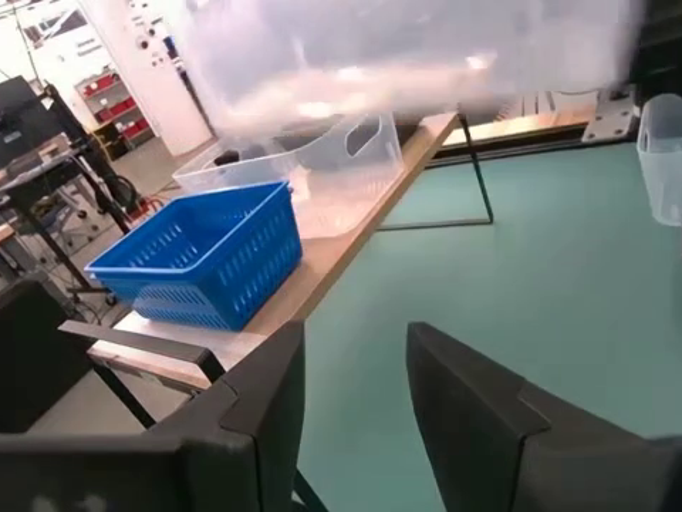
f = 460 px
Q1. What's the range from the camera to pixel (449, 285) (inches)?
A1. 20.2 inches

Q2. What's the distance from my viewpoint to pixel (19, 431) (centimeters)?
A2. 224.5 centimeters

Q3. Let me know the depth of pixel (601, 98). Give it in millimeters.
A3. 700 millimeters

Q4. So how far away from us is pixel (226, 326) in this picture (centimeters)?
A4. 31.7 centimeters

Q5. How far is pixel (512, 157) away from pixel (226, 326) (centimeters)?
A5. 53.7 centimeters

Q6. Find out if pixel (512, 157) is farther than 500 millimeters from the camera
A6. yes

